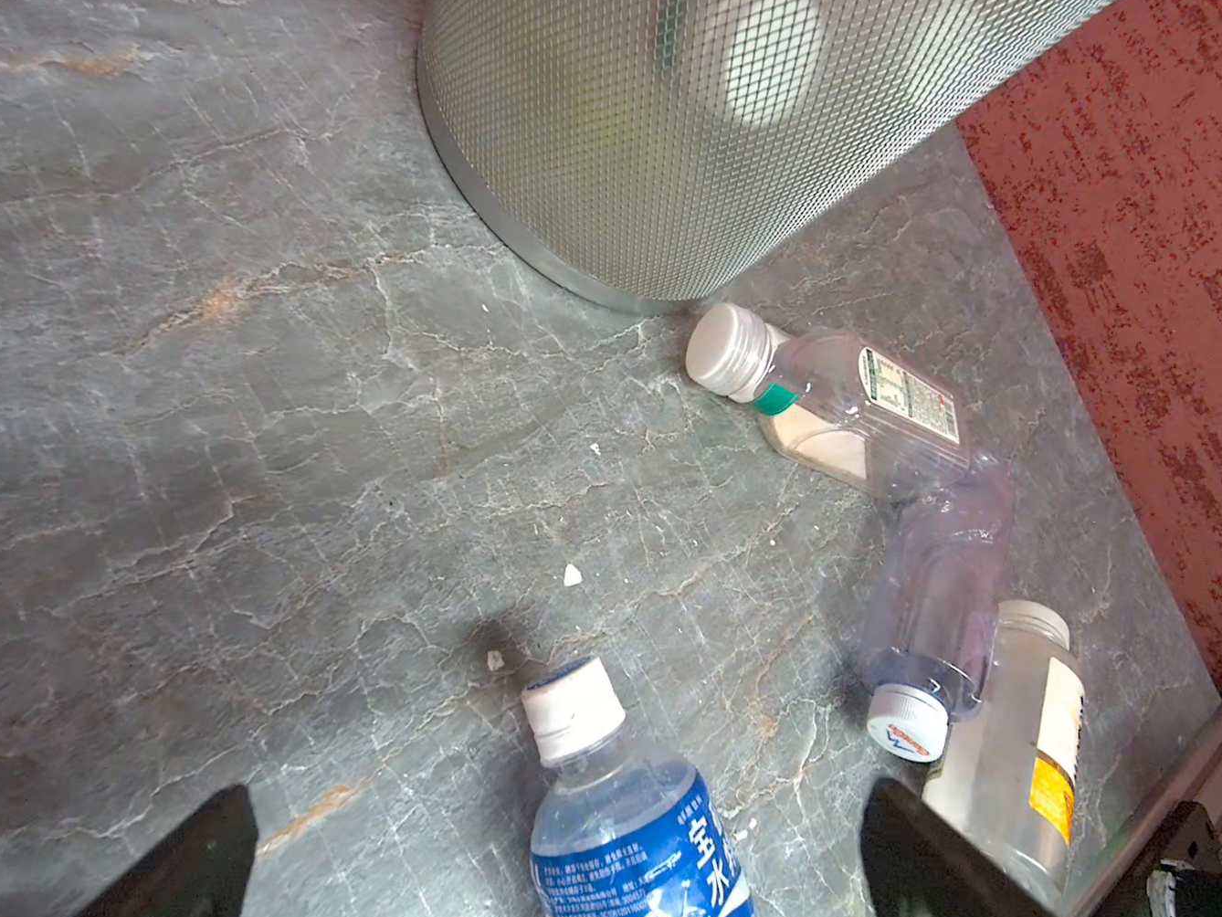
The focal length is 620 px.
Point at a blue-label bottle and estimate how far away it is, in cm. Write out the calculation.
Location: (636, 870)
Endpoints: (533, 881), (713, 812)
Span in pixels = sqrt((713 - 533)^2 + (881 - 812)^2) = 193 px
Actual span: about 5.8 cm
Distance = focal length * actual span / span in pixels = 620 * 5.8 / 193 = 18.6 cm
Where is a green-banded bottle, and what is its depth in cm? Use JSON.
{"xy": [846, 398], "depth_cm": 31.1}
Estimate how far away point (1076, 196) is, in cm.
62.4
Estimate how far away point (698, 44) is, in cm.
20.8
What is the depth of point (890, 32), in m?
0.19
